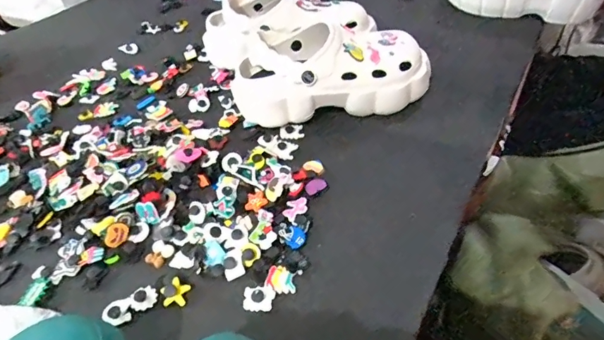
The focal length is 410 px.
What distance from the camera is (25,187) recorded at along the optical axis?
1.630ft

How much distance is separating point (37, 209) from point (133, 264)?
14.9 cm

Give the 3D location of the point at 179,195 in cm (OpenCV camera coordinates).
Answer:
(-13.8, 2.8, 46.0)

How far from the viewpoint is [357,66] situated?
0.517 metres

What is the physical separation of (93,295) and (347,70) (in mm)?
374

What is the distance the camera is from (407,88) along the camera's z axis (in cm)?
53.7

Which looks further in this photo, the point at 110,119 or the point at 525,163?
the point at 525,163

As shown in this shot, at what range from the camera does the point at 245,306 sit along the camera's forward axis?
364 mm

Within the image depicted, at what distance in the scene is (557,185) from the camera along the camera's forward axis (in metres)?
0.702

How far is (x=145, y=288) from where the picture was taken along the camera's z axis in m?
0.383

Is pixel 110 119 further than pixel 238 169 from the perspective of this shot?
Yes

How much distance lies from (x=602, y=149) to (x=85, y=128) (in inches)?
33.29

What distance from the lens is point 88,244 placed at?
0.429 m

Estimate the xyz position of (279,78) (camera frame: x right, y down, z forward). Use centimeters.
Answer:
(-2.9, -11.4, 50.8)

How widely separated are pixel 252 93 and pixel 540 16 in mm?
573

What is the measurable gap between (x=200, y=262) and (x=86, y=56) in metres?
0.797

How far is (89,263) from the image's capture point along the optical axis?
40.9cm

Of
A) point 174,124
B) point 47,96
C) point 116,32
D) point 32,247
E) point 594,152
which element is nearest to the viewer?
point 32,247

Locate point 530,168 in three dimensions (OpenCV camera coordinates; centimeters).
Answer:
(40.3, -0.2, 71.9)

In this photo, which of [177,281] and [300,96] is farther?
[300,96]

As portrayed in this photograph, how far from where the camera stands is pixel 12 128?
1.971 ft

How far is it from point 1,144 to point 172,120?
23.9 cm

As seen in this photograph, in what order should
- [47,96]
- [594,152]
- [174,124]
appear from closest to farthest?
[174,124], [47,96], [594,152]
